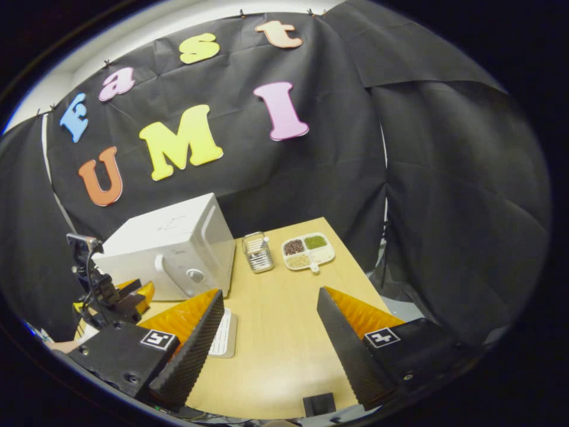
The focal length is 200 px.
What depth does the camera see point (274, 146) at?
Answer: I'd estimate 76.5 centimetres.
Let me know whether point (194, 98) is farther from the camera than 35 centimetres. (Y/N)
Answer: Y
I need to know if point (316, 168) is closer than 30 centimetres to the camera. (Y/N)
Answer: N
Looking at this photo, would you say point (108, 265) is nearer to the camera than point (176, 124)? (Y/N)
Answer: Y
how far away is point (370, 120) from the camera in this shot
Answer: 76.3 centimetres from the camera.
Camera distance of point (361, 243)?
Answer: That's 106.5 centimetres.
